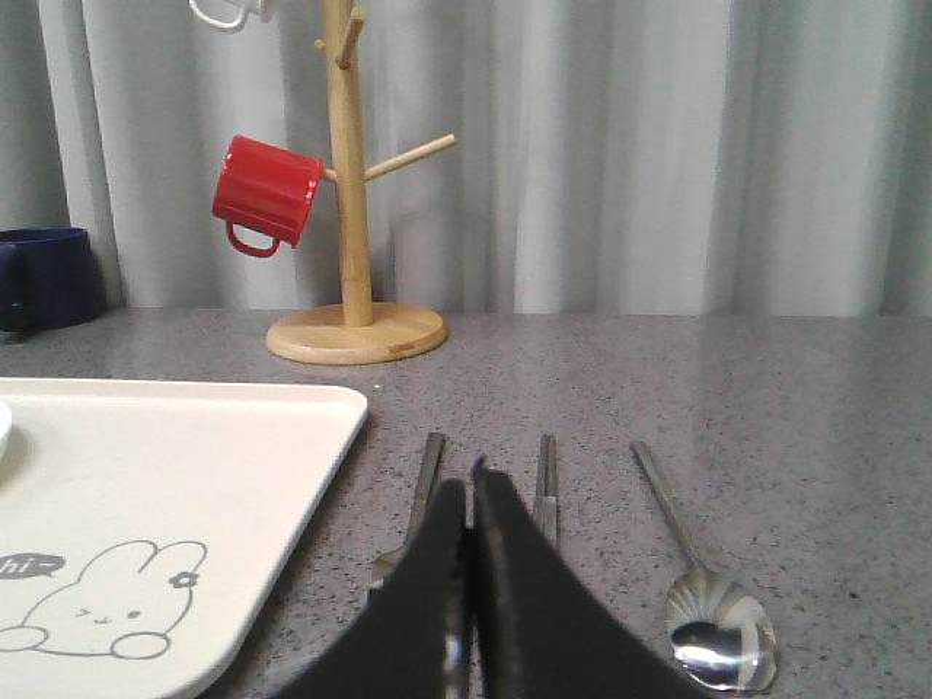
- If the true camera distance of the fork near (431, 462) were mistakenly recorded as the distance of the spoon near (720, 629), would the recorded value for the spoon near (720, 629) be too high or too low?
= too high
- Flicking between left and right images of a stereo camera here, which would appear to jump less: the fork near (431, 462) or the spoon near (720, 629)?
= the fork
- If the tray near (160, 501) were shoved to the right across the picture, would it head toward the middle or the edge?
= the middle
- To set a sponge in the same half of the image as the part of the tray near (160, 501), should the robot put it in the left or right half?
= left
